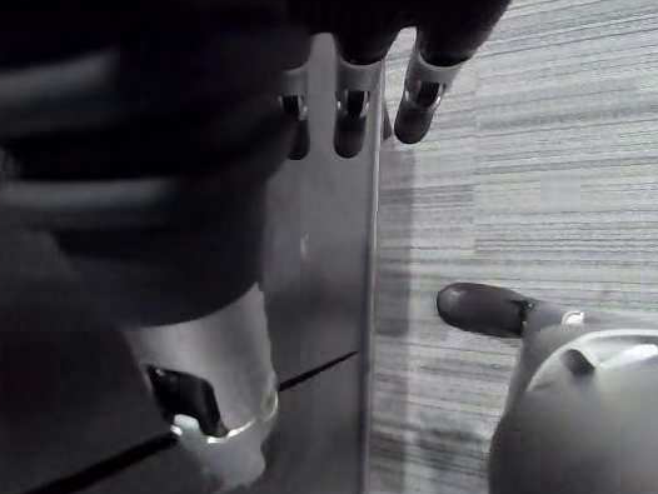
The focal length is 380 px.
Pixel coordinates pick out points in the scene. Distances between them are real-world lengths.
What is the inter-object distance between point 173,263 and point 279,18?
3.5 cm

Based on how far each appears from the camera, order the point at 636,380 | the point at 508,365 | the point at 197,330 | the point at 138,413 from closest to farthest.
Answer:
the point at 197,330, the point at 138,413, the point at 636,380, the point at 508,365

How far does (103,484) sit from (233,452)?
0.134 feet

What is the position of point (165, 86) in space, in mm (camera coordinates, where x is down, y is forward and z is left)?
(-18, 40, 18)

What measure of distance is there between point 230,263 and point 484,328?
584 mm

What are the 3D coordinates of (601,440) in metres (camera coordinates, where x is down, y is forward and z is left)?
(0.062, 0.129, -0.086)

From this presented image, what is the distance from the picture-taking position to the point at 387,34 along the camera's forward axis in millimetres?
86

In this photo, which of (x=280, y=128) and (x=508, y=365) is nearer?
(x=280, y=128)

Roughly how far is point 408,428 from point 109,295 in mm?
625

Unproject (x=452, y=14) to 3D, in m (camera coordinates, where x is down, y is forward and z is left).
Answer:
(-0.047, 0.080, -0.025)

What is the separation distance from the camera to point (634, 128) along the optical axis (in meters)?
0.583

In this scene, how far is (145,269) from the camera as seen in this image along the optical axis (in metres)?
0.050

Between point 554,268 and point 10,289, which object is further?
point 554,268

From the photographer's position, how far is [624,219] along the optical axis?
56.6cm

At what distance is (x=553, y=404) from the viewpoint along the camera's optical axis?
0.511 feet

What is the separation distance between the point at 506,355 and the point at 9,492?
0.605 metres

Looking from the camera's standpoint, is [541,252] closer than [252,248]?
No

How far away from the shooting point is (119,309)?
2.10 inches

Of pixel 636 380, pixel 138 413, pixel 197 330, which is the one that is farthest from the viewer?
pixel 636 380

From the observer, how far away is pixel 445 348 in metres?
0.600

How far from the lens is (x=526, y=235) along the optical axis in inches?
23.52

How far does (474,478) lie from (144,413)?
594 millimetres

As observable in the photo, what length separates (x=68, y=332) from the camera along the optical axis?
7.5cm
